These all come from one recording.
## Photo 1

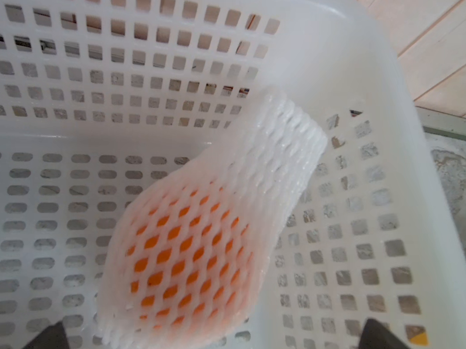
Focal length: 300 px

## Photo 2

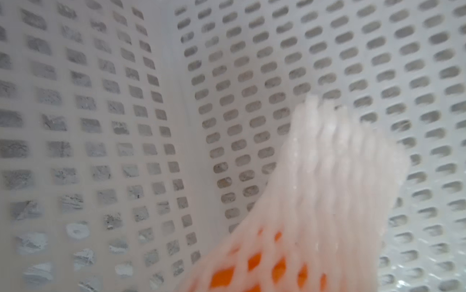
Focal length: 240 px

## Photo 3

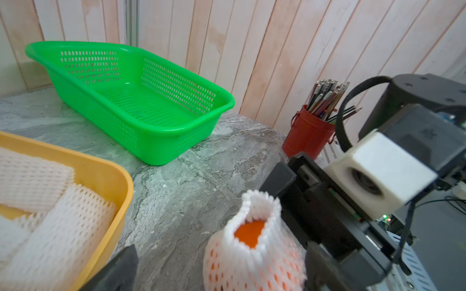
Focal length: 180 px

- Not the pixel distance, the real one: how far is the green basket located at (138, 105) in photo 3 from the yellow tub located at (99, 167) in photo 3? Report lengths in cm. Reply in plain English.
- I'd say 27.4 cm.
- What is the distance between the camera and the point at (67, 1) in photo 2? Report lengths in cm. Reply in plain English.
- Close to 13.7 cm.
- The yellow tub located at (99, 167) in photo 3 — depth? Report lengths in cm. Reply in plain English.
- It's roughly 20.8 cm from the lens.
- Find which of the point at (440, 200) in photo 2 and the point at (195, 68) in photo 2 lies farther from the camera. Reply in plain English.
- The point at (195, 68) in photo 2, by depth.
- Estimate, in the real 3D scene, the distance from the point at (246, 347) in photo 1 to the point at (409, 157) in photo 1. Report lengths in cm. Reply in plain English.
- Somewhere around 13.4 cm.
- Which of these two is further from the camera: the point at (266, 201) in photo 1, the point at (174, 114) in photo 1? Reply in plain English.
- The point at (174, 114) in photo 1 lies farther out.
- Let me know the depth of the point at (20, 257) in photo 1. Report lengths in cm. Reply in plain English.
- Close to 15.4 cm.
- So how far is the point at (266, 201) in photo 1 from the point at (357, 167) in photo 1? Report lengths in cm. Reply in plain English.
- My estimate is 4.7 cm.
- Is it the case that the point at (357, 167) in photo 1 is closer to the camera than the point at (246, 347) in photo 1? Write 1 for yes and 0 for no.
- 1
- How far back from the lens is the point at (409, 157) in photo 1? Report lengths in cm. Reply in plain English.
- Estimated at 12.7 cm.
